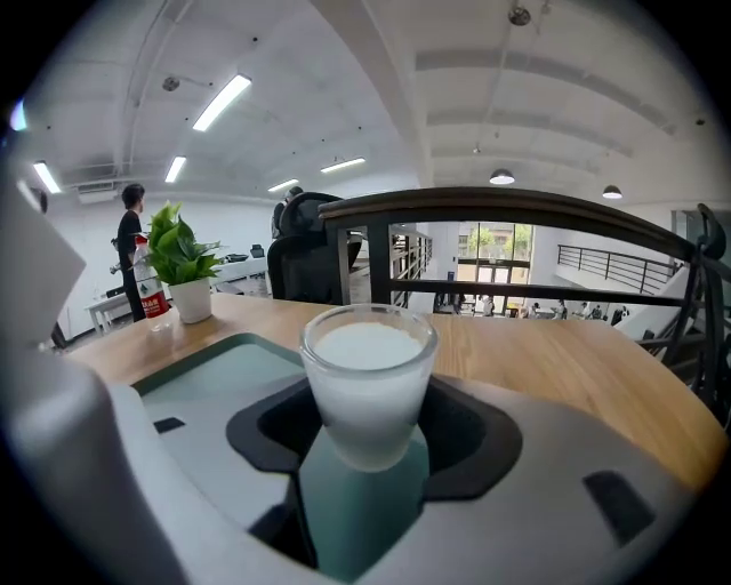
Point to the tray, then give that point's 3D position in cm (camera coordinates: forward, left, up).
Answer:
(218, 378), at (17.1, 19.8, -11.5)

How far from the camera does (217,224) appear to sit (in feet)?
14.052

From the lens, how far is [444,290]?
0.425 metres

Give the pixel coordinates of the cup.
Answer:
[368,383]

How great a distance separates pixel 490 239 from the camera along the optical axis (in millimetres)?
6144

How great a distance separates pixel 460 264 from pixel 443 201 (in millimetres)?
7756

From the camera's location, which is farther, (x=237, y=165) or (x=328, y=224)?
(x=237, y=165)

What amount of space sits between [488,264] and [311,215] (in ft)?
26.780

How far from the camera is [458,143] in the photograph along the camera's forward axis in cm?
350.0

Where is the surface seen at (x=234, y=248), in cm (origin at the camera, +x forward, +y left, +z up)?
(492.0, 454.5, 145.5)

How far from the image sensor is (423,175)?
3168 mm

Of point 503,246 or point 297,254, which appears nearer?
point 297,254

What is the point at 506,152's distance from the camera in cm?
329.8

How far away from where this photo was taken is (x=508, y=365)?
0.184 metres

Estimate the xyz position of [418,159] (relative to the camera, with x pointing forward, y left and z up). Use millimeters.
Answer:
(2381, -816, 2170)

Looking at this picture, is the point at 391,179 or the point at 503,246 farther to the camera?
the point at 503,246

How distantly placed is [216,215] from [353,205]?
648.7 centimetres

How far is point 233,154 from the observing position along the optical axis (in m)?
3.272

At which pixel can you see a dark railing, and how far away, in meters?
(514, 211), 0.322 meters

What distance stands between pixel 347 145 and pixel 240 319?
18.222 feet
